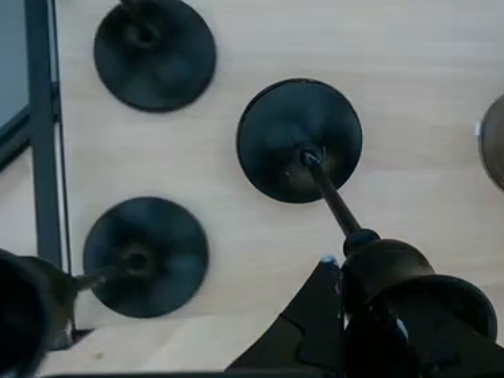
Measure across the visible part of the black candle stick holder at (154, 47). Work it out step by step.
True size ≈ 6.2 cm
Edges: (97, 32), (209, 30)
Size in pixels = √((209 - 97)² + (32 - 30)²) = 112 px
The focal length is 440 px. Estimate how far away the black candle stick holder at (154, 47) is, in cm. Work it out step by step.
Distance = focal length × true size / size in pixels = 440 × 6.2 / 112 = 24.4 cm
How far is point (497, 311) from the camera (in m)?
0.43
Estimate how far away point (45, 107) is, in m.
0.22
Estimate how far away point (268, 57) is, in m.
0.27
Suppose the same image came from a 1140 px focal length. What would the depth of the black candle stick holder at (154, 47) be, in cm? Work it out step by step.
Distance = focal length × true size / size in pixels = 1140 × 6.2 / 112 = 63.1 cm
